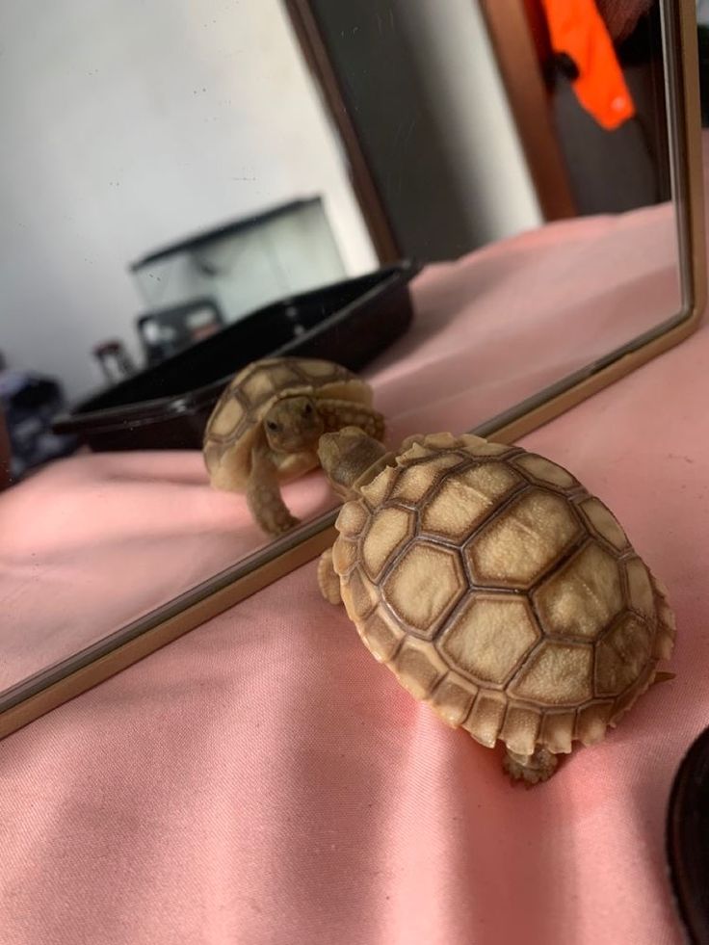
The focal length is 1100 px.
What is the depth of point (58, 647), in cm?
28.2
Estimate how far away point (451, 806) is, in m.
0.215
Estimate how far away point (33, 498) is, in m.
0.308
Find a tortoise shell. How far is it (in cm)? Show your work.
Location: (500, 593)
Edges: (364, 486), (633, 700)
Size in pixels = sqrt((633 - 364)^2 + (700 - 486)^2) = 344 px
True size ≈ 6.8 cm
Depth = focal length * true size / size in pixels = 1100 * 6.8 / 344 = 21.7 cm
